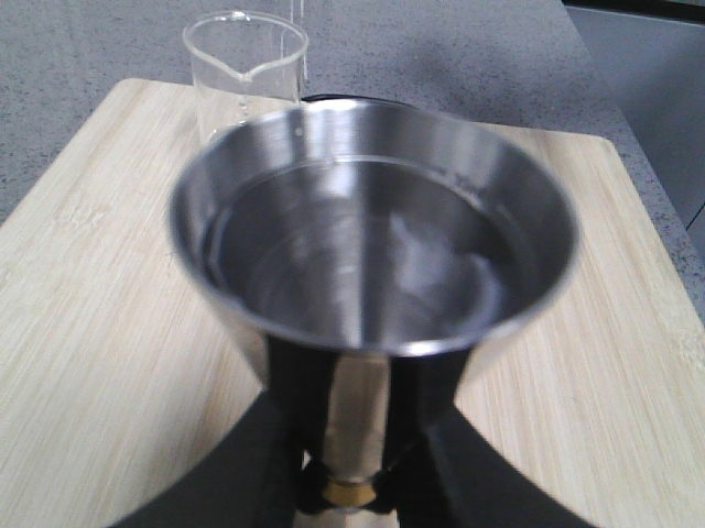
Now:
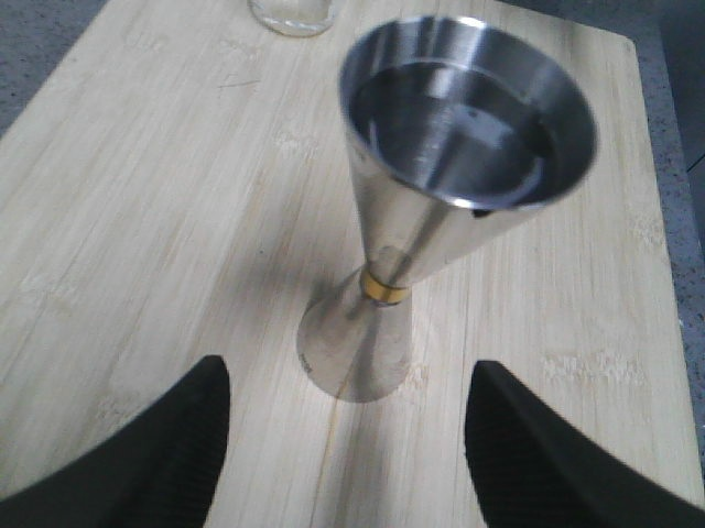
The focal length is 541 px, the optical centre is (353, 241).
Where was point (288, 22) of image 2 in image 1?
hidden
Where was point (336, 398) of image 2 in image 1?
out of view
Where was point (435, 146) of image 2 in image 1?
moved
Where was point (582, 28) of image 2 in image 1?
[553, 134]
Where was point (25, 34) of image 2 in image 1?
out of view
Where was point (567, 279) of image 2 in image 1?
[623, 434]
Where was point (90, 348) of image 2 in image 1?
out of view
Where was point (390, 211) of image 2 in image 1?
moved
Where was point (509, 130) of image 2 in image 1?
moved
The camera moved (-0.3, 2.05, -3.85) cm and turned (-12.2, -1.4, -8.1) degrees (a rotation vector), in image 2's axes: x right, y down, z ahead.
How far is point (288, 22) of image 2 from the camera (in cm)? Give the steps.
In image 1: hidden, so can't triangulate
Estimated depth ≈ 28.3 cm
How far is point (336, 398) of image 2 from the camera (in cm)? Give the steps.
In image 1: out of view, so can't triangulate
Estimated depth ≈ 18.3 cm
